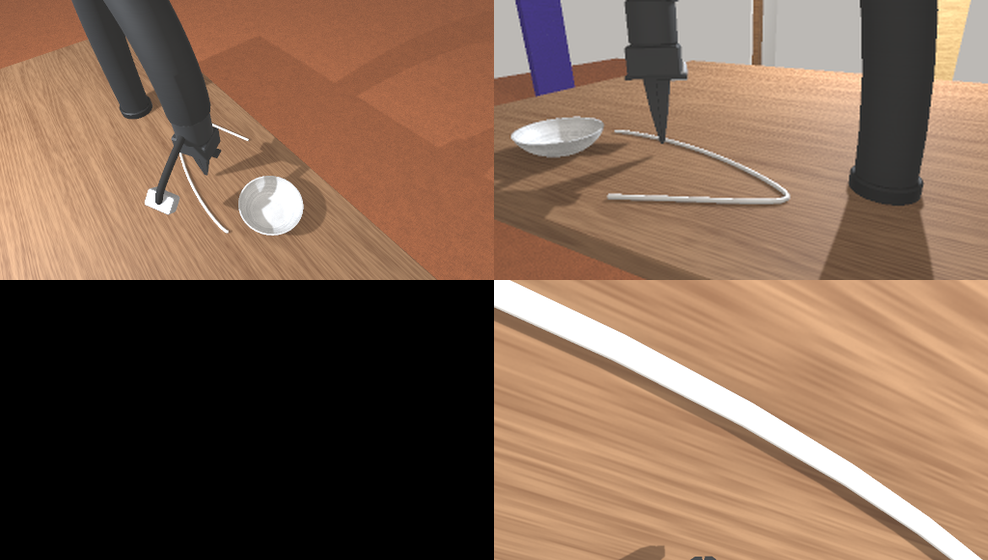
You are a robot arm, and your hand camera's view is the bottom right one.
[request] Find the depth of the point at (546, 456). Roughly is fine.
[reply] Around 13 cm
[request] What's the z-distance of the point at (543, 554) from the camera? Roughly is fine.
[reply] Around 16 cm
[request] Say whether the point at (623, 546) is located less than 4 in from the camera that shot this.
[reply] No
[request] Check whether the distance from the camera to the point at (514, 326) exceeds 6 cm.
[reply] Yes
